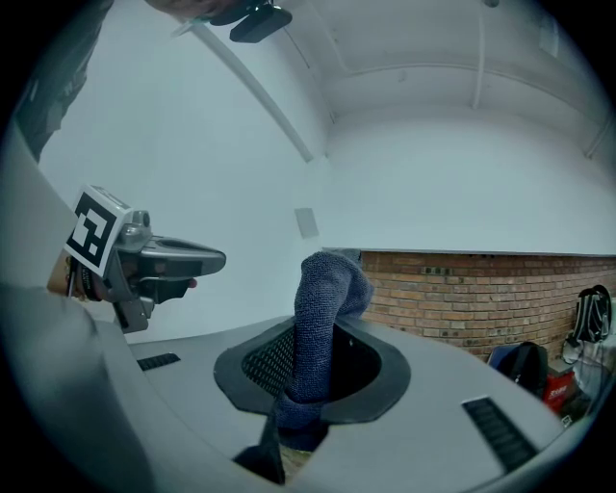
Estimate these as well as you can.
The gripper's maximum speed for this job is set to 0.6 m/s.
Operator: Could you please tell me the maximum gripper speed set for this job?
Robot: 0.6 m/s
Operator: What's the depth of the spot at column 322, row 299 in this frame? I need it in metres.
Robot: I'd say 0.089 metres.
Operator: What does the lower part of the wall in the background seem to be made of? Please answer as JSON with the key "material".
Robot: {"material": "brick"}
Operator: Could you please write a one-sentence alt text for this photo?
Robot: A fisheye view shows a dark blue knitted item draped over a black mesh-sided holder on a pale surface, with a grey handheld device at the left.
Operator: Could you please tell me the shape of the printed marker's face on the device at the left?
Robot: Roughly square
